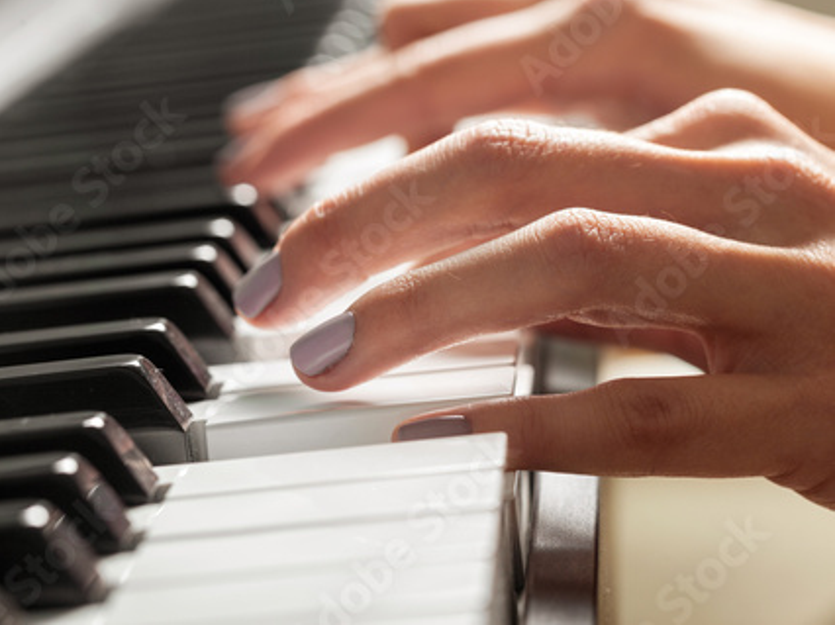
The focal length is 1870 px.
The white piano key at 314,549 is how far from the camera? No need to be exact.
Close to 22 centimetres.

